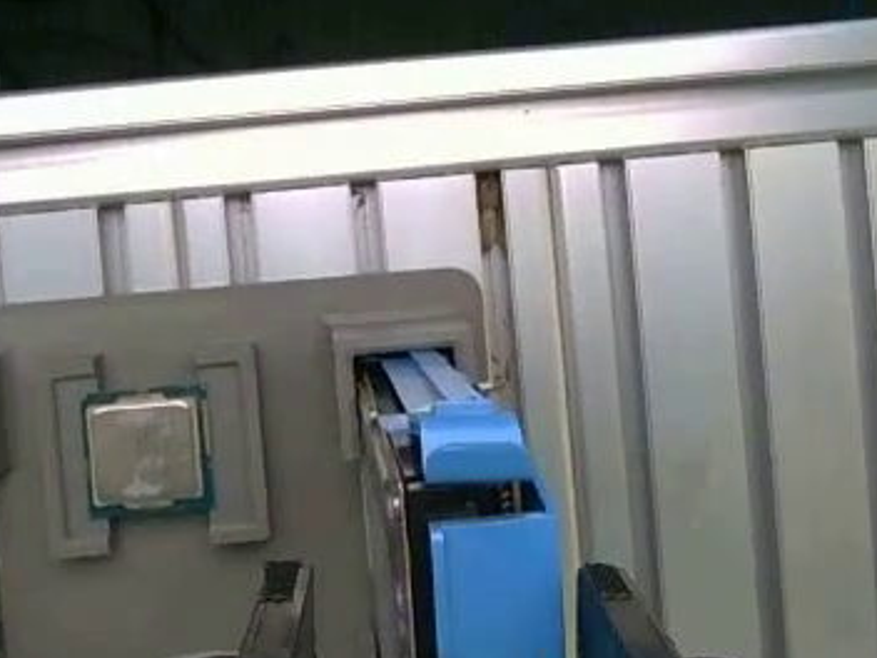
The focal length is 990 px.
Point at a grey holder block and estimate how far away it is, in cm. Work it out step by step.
Pixel: (227, 370)
Edges: (224, 347), (241, 541)
Span in the image = √((241 − 224)² + (541 − 347)²) = 195 px
True span ≈ 5.8 cm
Distance from the camera = focal length × true span ÷ span in the image = 990 × 5.8 ÷ 195 = 29.4 cm
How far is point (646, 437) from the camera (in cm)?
31.7
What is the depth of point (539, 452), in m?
0.311
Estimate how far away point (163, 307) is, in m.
0.302
